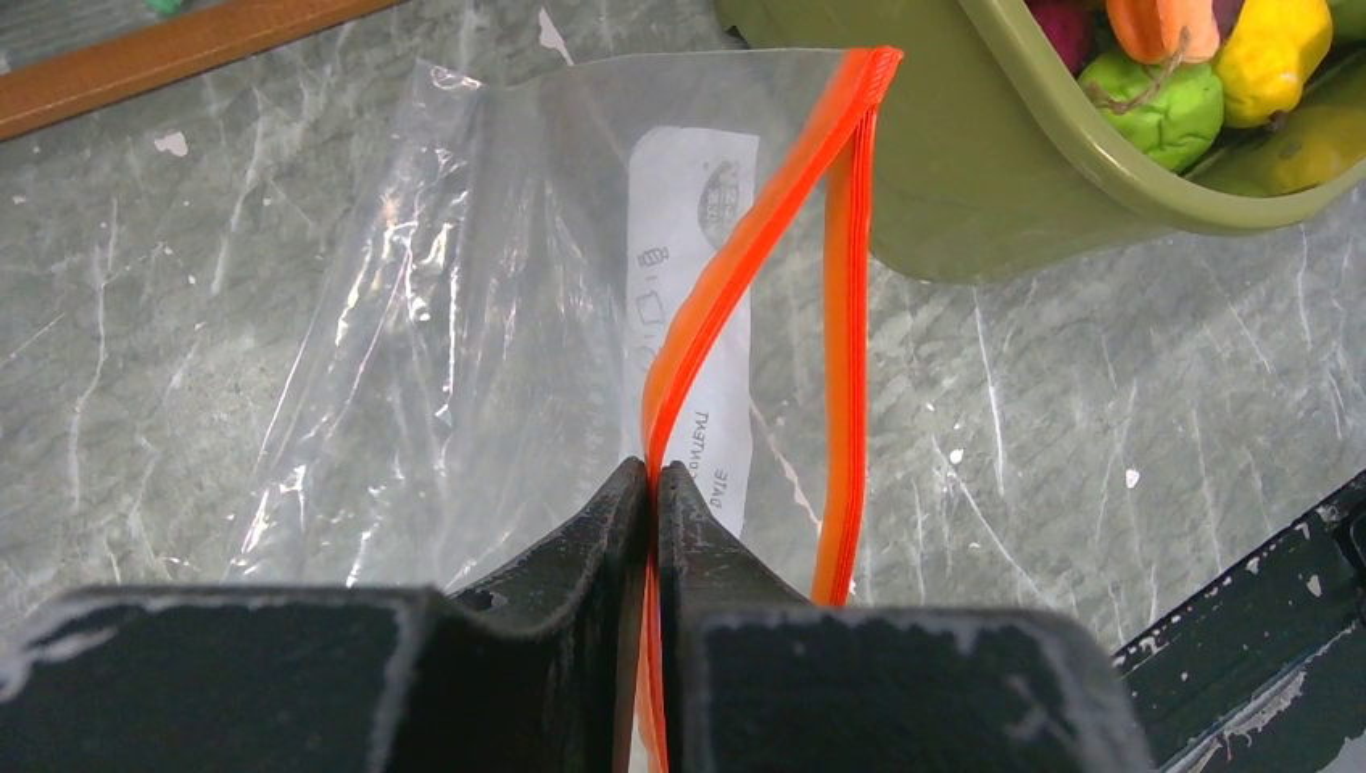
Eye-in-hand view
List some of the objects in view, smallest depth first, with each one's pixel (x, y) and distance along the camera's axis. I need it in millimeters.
1. green plastic object: [993, 161], 237 mm
2. brown wooden strip: [45, 92], 279 mm
3. green toy pepper: [1173, 116], 300 mm
4. yellow toy vegetable: [1274, 47], 302 mm

